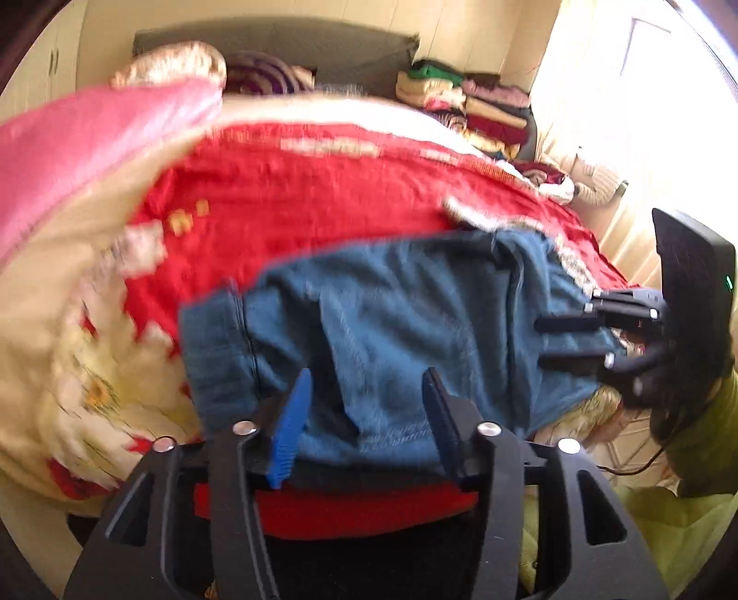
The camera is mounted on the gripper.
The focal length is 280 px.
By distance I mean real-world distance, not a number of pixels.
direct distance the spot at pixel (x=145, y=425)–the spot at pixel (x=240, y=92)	159.4 cm.
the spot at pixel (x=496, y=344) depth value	21.2 cm.
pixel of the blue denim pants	(x=406, y=333)
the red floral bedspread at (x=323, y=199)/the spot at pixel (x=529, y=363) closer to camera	The spot at pixel (x=529, y=363).
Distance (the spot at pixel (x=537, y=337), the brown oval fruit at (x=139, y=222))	Not visible.
